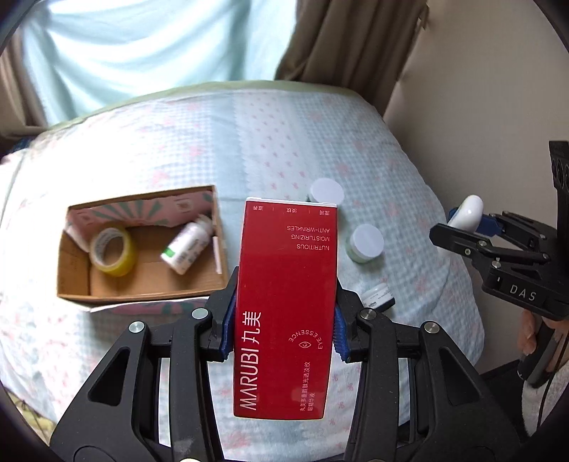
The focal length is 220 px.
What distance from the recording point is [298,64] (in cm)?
68.2

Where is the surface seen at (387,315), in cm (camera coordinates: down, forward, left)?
(18.8, 35.9, -19.6)

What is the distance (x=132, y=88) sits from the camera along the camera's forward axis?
68.6 centimetres

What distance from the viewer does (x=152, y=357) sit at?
60 mm

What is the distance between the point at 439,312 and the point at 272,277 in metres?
0.493

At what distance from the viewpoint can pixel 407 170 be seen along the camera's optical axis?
57.0cm

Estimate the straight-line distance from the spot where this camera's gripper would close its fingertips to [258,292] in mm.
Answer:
51

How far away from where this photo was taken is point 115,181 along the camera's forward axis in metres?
0.405

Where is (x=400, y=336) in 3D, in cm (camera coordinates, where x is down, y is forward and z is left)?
(4.5, 6.7, -4.4)

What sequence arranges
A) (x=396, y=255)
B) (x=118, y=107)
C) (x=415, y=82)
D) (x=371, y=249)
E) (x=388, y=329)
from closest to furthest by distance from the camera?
(x=388, y=329)
(x=371, y=249)
(x=396, y=255)
(x=118, y=107)
(x=415, y=82)

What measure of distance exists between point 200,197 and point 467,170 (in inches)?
30.60

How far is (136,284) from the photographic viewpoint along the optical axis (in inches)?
12.59

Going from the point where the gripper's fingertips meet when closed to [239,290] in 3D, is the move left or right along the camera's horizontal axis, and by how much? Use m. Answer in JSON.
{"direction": "left", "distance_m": 0.018}

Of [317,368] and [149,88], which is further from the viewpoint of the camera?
[149,88]

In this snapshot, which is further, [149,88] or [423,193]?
[149,88]

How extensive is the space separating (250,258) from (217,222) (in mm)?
237

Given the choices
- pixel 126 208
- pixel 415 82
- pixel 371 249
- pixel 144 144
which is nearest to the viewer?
pixel 126 208

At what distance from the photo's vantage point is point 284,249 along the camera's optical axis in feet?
0.284

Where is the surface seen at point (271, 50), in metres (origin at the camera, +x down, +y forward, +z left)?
(-0.726, 0.751, 0.059)

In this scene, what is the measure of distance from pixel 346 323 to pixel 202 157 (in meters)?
0.489

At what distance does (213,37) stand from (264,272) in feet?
3.175

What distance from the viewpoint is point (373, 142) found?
59.6cm

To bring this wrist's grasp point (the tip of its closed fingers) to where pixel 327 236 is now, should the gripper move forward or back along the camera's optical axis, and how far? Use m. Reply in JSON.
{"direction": "back", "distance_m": 0.041}

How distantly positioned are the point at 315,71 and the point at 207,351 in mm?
884

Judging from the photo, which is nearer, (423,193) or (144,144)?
(144,144)

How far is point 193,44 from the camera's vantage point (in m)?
0.625

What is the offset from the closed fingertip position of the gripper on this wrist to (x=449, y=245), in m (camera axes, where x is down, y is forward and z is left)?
(-0.012, 0.007, -0.131)
